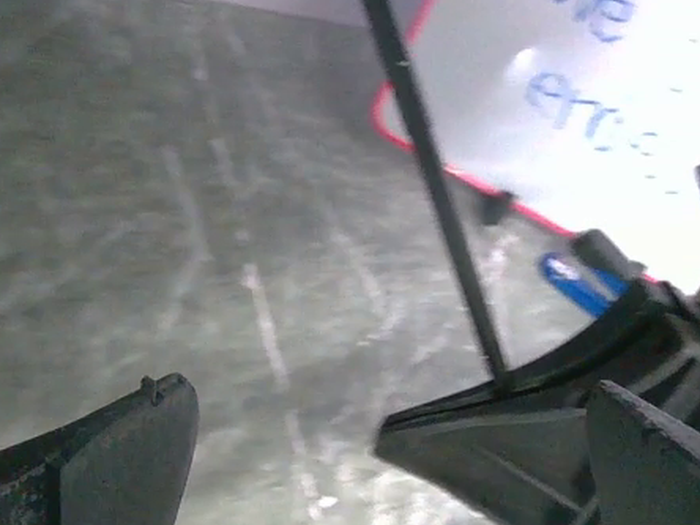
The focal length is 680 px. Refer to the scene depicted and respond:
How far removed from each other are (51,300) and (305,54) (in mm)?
338

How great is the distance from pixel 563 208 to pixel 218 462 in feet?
1.261

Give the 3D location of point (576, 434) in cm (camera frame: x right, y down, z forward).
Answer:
(8.2, 6.2, 23.6)

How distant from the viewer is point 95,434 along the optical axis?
0.106 metres

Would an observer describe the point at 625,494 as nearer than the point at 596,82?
Yes

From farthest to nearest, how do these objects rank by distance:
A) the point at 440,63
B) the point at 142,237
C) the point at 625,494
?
the point at 440,63 → the point at 142,237 → the point at 625,494

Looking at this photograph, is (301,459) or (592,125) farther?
(592,125)

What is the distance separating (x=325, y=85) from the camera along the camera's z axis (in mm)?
636

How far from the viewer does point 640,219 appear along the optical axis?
622mm

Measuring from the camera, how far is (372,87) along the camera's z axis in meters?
0.665

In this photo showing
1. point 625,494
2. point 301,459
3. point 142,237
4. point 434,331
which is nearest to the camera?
point 625,494

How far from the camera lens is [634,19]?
0.593 metres

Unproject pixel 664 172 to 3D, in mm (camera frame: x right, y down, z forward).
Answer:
(294, -84, 616)

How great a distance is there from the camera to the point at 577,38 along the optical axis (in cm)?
59.4

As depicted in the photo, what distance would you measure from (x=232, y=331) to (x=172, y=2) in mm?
317

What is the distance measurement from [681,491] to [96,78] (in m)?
0.531

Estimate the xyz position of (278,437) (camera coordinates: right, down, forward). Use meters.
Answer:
(-0.045, 0.112, 0.434)

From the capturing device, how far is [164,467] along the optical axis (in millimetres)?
131

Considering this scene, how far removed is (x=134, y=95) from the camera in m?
0.541

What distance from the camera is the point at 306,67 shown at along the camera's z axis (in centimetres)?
63.9

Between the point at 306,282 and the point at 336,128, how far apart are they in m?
0.170

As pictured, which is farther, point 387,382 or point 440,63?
point 440,63

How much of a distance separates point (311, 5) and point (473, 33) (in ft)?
0.561
